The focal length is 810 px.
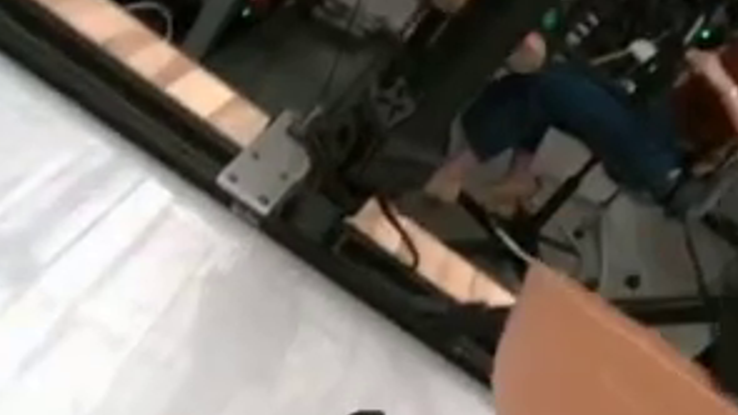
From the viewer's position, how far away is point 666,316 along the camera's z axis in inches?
28.00

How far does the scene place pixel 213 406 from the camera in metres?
0.578

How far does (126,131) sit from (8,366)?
302 millimetres

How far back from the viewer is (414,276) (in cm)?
81.5

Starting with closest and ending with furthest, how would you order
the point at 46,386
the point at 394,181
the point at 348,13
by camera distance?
1. the point at 46,386
2. the point at 394,181
3. the point at 348,13

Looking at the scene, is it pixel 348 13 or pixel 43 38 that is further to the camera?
pixel 348 13

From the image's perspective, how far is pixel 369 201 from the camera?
71.8cm

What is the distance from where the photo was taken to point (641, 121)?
2.415 m

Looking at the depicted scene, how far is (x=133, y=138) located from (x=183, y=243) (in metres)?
0.126

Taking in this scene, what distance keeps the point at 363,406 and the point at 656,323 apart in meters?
0.279

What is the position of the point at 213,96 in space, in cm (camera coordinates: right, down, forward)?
(-15.7, -11.3, 90.2)

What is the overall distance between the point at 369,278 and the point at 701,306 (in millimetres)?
309

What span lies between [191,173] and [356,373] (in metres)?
0.239

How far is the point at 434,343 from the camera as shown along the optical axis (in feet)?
2.596

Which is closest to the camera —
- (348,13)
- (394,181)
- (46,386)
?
(46,386)

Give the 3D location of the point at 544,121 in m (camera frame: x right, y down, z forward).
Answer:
(0.557, -0.269, 2.547)

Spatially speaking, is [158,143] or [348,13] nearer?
[158,143]

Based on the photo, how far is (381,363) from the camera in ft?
2.404

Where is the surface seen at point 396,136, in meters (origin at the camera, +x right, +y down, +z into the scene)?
(0.025, -0.055, 0.661)

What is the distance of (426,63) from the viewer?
0.640 metres

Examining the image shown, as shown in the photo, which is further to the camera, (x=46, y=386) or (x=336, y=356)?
(x=336, y=356)

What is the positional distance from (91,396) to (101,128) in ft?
0.987

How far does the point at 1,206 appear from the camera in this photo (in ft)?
2.015
